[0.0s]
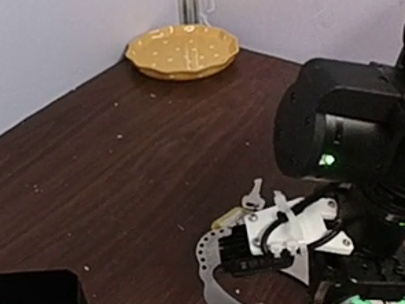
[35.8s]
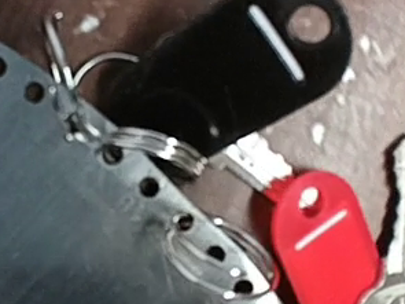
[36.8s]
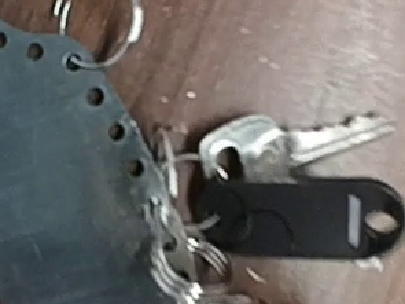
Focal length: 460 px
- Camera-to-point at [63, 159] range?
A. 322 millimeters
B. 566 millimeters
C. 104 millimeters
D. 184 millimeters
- C
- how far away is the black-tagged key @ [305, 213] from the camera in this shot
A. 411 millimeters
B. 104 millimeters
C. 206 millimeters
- B
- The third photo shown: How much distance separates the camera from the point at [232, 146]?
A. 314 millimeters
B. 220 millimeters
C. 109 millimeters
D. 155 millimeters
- C
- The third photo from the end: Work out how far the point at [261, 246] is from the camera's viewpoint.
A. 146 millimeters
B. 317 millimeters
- B
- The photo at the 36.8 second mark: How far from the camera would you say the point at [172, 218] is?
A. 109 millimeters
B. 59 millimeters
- A
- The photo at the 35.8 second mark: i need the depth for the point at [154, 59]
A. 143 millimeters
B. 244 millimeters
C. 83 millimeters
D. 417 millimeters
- C
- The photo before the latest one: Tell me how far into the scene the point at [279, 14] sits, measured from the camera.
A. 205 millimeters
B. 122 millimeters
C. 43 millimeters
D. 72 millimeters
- D
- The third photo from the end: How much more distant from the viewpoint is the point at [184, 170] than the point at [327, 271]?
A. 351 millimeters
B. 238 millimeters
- B
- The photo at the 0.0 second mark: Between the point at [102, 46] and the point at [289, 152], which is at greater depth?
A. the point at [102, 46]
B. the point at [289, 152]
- A
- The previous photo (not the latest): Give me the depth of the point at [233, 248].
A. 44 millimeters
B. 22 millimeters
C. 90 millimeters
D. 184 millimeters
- C
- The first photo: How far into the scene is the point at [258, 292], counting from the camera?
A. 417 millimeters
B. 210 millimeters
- A
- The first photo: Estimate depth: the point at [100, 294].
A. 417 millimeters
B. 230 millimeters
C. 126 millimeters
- A
